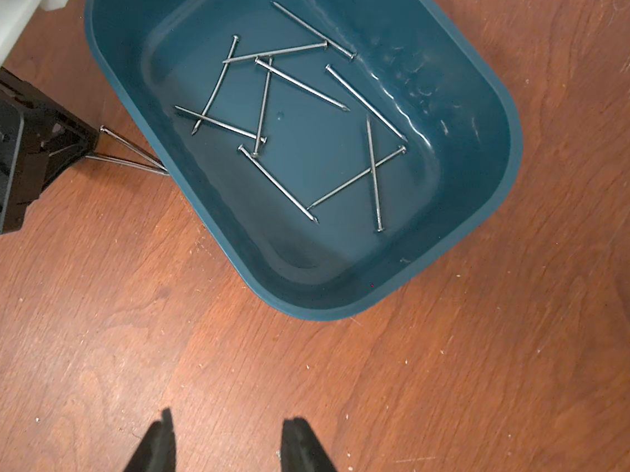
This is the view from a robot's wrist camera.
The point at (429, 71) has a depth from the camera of 25 cm.
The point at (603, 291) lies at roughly 28 cm from the camera.
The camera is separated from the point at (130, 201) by 25 cm.
